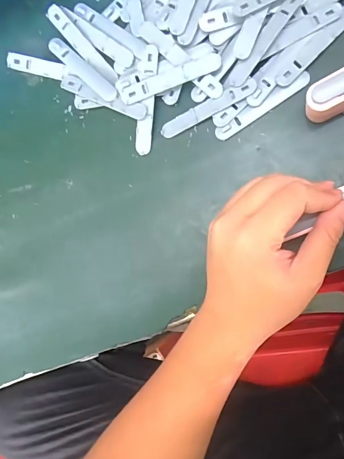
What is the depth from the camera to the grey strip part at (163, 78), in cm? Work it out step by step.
Opposite edges: (121, 99), (221, 59)
Actual size across the view ≈ 9.7 cm
Apparent size = √((221 - 121)² + (99 - 59)²) = 108 px
Focal length ≈ 360 px
Depth = focal length × actual size / apparent size = 360 × 9.7 / 108 = 32.3 cm
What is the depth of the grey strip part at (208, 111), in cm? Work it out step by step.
Opposite edges: (161, 134), (256, 82)
Actual size across the view ≈ 9.8 cm
Apparent size = √((256 - 161)² + (134 - 82)²) = 108 px
Depth = focal length × actual size / apparent size = 360 × 9.8 / 108 = 32.7 cm
